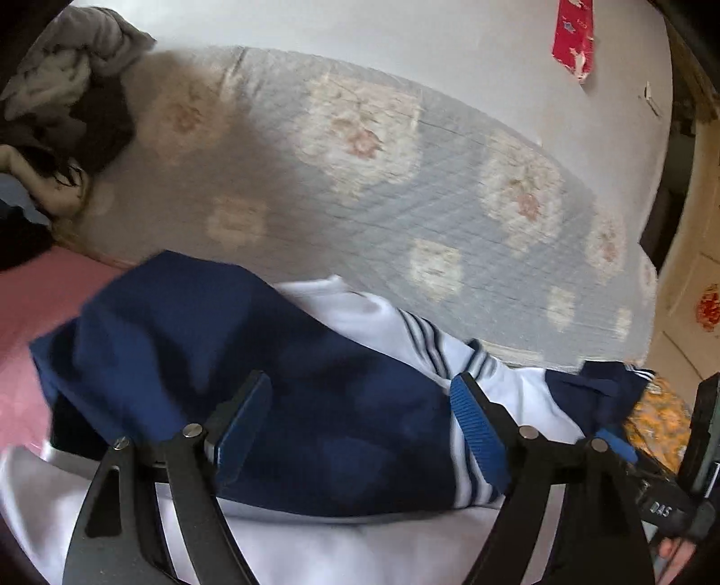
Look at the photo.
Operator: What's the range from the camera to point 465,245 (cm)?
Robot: Maybe 39.6 cm.
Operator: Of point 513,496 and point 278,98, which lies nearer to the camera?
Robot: Closer: point 513,496
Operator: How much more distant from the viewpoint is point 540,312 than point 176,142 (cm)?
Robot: The gap is 11.9 cm.
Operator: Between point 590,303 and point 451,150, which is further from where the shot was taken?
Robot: That's point 590,303.
